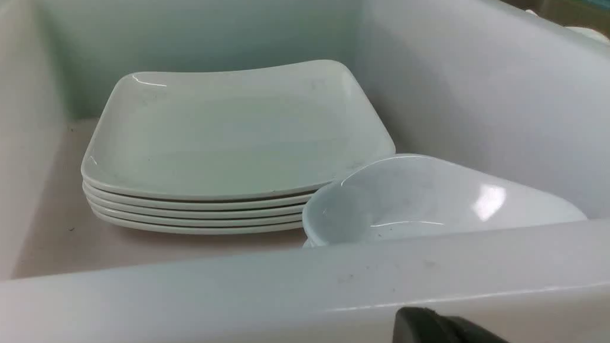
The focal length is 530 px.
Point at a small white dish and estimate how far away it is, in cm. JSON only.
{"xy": [247, 134], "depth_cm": 44.7}
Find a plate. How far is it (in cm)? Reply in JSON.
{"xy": [139, 225], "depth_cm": 37.2}
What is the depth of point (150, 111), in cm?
48.0
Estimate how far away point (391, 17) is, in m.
0.504
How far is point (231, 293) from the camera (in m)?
0.141
